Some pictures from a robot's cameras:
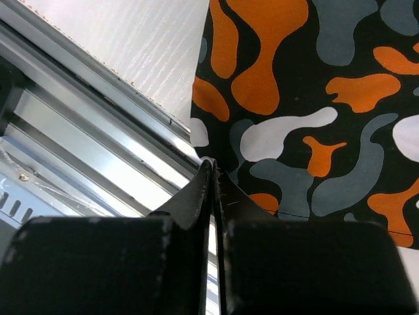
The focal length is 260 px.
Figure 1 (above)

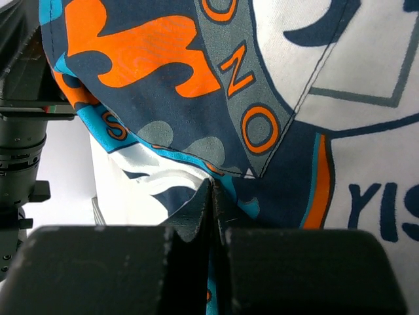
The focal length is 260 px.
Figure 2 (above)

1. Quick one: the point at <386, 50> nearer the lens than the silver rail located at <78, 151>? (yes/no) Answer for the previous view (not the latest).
yes
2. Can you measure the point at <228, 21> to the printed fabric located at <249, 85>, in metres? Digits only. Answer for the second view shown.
0.031
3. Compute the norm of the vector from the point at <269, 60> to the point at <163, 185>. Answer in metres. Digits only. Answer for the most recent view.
0.112
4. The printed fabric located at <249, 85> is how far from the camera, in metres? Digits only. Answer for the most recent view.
0.118
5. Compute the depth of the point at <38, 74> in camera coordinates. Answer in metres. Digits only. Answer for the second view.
0.183
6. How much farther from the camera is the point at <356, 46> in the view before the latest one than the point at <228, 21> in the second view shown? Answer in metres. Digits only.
0.050
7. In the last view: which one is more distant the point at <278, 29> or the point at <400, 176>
point at <278, 29>
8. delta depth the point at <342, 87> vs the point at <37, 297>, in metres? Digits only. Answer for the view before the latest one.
0.143
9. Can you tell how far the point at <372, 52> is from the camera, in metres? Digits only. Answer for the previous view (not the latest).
0.166
